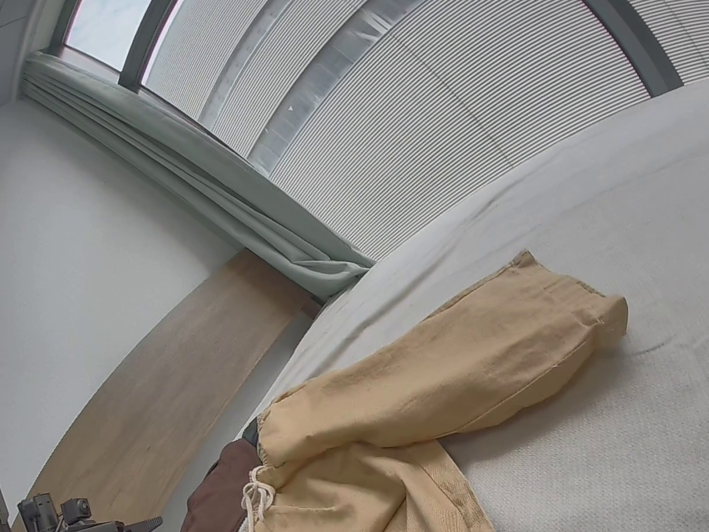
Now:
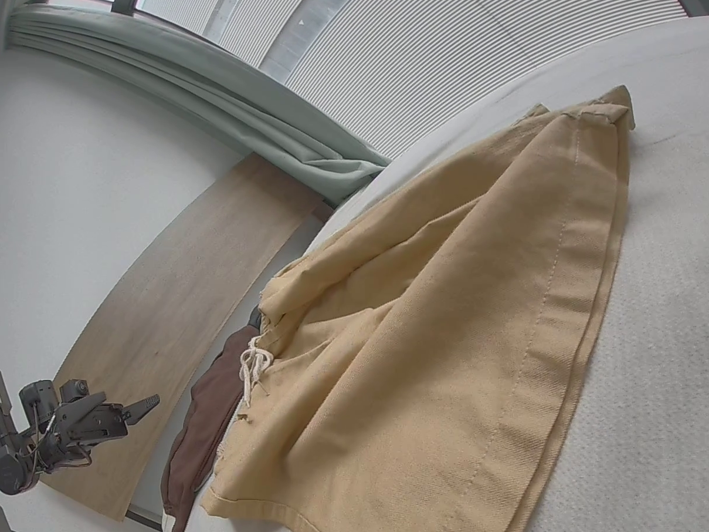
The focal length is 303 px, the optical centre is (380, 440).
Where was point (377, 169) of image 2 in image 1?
[362, 271]
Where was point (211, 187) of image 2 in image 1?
[206, 281]
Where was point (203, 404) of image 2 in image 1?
[201, 521]
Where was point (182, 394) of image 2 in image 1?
[173, 492]
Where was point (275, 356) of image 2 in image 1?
[276, 491]
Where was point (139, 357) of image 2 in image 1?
[131, 451]
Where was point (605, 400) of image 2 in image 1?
out of view
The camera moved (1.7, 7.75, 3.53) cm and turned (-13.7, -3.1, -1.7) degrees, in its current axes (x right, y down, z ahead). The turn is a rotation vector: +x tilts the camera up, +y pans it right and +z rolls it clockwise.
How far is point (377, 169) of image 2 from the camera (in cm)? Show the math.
Match in image 1: (362, 271)
Lens distortion: too large to triangulate
Depth by eye: about 91.7 cm
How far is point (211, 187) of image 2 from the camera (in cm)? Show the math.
Match in image 1: (206, 281)
Lens distortion: too large to triangulate
Depth by eye: about 86.9 cm
